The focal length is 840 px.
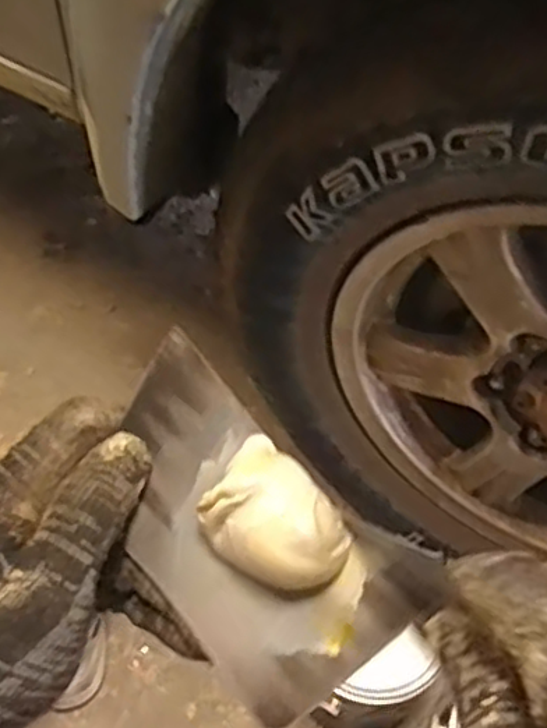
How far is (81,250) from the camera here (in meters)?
1.188

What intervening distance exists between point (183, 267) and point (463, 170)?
2.331 feet

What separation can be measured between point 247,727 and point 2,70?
708 mm

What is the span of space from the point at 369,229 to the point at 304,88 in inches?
4.51

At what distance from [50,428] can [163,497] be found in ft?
0.157

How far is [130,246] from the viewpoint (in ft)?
3.892

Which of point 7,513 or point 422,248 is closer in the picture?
point 7,513

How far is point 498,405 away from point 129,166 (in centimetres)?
38.0

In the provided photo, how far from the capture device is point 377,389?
2.704 ft

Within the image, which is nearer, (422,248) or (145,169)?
(422,248)

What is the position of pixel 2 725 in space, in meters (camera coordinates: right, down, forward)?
(-0.089, 0.119, 0.265)

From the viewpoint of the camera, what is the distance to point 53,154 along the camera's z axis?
125.4 cm

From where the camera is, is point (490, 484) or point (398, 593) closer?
point (398, 593)

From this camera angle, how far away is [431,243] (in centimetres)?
64.8

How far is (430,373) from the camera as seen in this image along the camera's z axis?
0.757 metres

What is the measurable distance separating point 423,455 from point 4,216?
2.375 ft

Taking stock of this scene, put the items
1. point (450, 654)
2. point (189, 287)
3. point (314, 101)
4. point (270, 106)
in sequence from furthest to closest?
point (189, 287) > point (270, 106) > point (314, 101) > point (450, 654)

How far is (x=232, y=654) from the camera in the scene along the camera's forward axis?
0.287 metres

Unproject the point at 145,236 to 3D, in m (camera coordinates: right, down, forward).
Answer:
(-0.182, -0.181, 1.196)

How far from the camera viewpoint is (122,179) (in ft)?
2.377

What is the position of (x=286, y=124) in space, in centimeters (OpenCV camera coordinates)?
(0.9, -17.2, 61.8)

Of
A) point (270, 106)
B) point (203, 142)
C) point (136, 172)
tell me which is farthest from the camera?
point (203, 142)

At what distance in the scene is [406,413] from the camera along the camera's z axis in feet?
2.767
